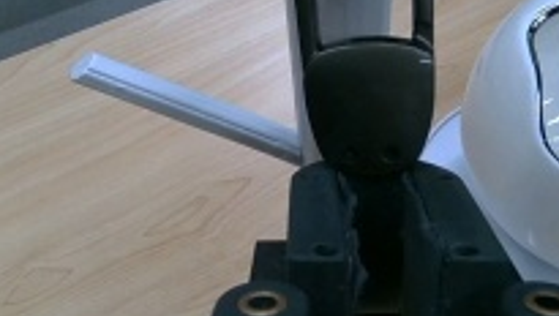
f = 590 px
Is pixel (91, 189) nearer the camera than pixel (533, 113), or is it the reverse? pixel (533, 113)
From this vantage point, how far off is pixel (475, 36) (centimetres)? 39.5
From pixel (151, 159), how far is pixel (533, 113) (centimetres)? 20.2
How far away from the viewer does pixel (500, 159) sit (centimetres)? 21.9
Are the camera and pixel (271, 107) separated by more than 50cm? no
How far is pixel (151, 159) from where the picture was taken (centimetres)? 32.7
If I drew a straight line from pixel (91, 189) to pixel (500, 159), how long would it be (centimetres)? 20.6
